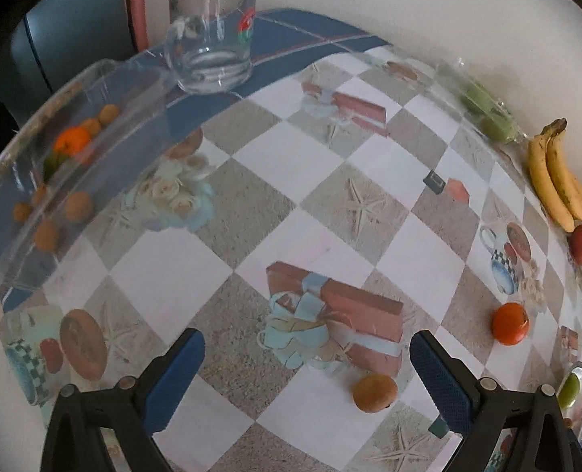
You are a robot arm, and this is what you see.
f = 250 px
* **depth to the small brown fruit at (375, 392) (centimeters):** 10.8
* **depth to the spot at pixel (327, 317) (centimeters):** 14.2
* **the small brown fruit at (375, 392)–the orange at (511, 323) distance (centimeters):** 13.0
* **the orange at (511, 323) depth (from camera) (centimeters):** 12.6
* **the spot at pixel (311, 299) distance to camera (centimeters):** 14.5
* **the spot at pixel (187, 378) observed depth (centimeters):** 8.2
